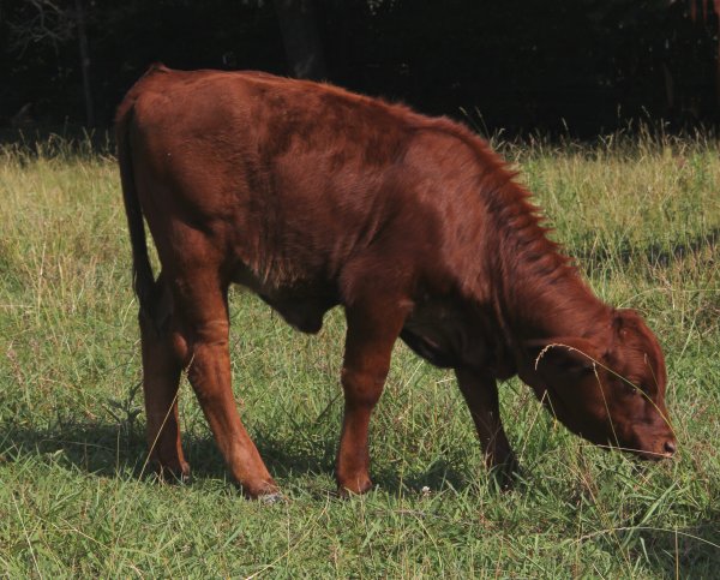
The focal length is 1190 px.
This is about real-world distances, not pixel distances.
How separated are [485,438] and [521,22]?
52.2 ft

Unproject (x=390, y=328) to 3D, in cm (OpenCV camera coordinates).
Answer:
(12, 14, 449)

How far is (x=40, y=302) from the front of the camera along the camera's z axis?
6.79m

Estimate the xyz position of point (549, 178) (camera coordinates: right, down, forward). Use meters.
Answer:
(1.52, -0.90, 9.59)

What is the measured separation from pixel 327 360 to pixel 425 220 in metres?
1.70

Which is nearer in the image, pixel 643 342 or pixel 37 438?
pixel 643 342

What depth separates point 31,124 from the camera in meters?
25.2

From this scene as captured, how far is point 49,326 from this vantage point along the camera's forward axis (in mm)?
6738

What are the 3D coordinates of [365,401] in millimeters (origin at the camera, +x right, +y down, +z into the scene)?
(21, 432, 4609)

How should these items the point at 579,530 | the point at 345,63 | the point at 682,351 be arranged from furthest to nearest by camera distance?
the point at 345,63 > the point at 682,351 > the point at 579,530

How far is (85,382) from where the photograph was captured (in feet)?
19.4

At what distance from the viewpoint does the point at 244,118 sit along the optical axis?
15.4 ft

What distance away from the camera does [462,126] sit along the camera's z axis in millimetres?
4789

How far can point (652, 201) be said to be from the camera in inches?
346

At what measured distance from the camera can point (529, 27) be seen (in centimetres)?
1947

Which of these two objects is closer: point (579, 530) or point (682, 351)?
point (579, 530)

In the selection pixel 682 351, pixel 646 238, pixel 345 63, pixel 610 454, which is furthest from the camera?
pixel 345 63

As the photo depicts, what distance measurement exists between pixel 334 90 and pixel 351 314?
3.18ft

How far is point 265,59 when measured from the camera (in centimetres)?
2195

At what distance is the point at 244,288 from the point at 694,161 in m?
5.60

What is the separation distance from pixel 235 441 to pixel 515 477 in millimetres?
1116

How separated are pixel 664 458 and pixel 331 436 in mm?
1526

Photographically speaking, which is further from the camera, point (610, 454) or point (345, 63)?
point (345, 63)
